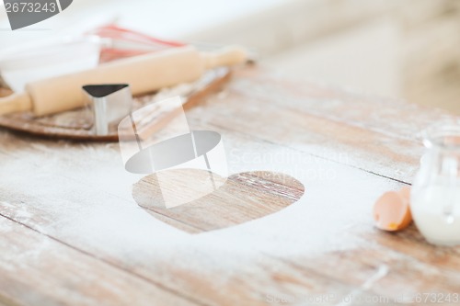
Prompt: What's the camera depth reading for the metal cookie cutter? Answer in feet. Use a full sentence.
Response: The distance from the camera to the metal cookie cutter comes out to 4.8 ft.

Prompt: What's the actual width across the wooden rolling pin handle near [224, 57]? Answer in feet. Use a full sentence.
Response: The wooden rolling pin handle near [224, 57] is roughly 0.1 ft across.

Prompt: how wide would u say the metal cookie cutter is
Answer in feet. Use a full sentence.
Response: The metal cookie cutter is approximately 0.2 ft in width.

